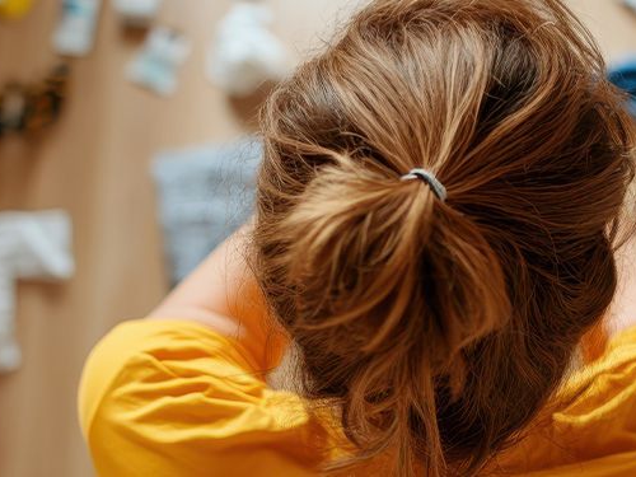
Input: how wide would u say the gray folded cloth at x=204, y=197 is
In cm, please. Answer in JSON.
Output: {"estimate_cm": 30.5}
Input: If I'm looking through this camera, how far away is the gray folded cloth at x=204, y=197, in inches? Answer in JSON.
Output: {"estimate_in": 111.9}
